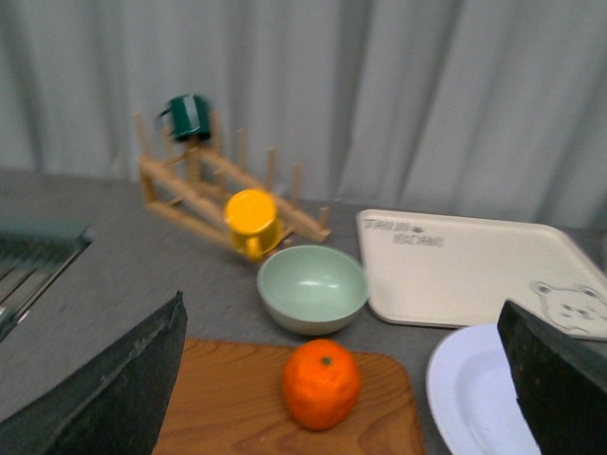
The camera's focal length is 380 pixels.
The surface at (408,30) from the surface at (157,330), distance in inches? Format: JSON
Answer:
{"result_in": 24.4}
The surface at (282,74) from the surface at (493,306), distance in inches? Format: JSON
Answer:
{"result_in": 19.2}
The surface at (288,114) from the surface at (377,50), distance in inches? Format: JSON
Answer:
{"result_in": 6.9}
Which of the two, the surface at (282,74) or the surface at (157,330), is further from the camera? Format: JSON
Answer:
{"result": "surface at (282,74)"}
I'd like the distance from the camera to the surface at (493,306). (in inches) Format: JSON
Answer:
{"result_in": 21.1}
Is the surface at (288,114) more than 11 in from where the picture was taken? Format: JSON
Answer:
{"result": true}
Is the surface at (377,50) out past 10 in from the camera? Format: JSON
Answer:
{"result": true}
